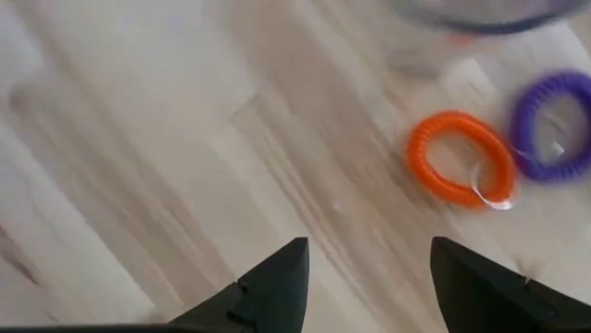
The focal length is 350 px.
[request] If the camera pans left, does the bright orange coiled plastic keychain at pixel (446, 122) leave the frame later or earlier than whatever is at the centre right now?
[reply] earlier
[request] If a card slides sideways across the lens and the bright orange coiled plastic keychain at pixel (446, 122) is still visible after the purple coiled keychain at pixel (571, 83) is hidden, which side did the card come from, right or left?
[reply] right
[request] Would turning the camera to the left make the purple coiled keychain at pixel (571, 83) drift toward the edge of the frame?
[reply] yes
